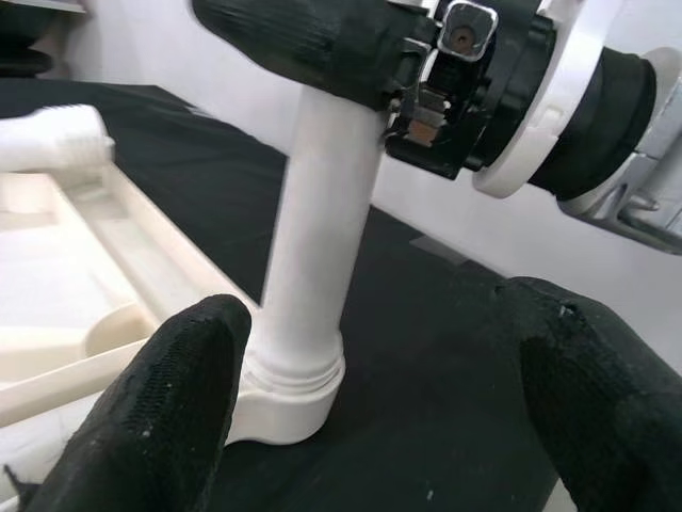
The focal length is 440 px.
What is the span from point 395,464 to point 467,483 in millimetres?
40

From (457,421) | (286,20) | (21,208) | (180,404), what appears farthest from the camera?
(21,208)

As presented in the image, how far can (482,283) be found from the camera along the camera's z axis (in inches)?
17.02

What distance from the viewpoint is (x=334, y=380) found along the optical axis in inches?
9.21

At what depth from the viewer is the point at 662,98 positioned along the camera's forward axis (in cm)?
12.2

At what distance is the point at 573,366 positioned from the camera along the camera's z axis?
0.069m

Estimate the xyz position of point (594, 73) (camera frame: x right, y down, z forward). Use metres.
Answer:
(0.072, -0.052, 0.123)

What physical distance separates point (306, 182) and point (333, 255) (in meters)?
0.035

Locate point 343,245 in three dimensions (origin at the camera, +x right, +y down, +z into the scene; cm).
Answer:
(-0.1, -0.4, 19.4)

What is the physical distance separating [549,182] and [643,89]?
0.119 ft

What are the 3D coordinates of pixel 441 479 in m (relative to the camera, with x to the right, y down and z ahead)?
(0.052, 0.122, 0.232)

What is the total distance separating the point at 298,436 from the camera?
0.231 meters

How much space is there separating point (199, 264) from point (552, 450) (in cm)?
26.2

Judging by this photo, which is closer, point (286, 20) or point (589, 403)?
point (589, 403)

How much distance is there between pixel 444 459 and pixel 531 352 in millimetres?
190

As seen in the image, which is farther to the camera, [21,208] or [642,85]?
[21,208]

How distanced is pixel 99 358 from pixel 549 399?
184 millimetres

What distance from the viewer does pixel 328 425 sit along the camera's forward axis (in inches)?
9.72

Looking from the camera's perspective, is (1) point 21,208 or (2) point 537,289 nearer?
(2) point 537,289

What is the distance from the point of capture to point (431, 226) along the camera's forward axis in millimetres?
491

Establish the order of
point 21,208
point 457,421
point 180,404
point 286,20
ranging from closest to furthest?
1. point 180,404
2. point 286,20
3. point 457,421
4. point 21,208

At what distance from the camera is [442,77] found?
126 mm

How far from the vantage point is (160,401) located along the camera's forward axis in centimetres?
6.3
